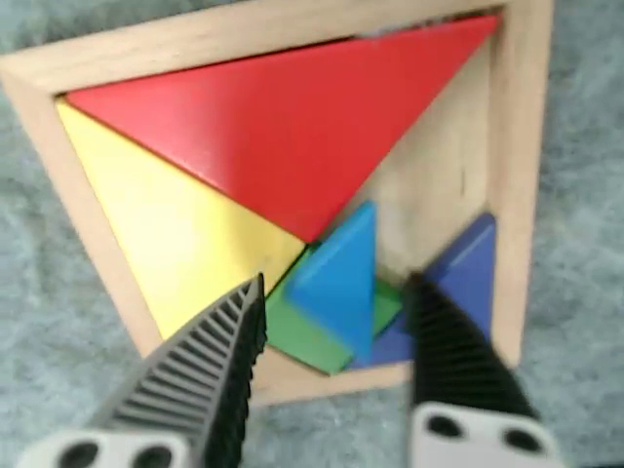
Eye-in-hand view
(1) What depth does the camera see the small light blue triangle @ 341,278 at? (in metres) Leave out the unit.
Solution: 0.122
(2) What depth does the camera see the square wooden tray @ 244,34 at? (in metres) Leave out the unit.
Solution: 0.099
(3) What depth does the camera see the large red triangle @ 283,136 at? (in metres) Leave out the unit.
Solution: 0.108
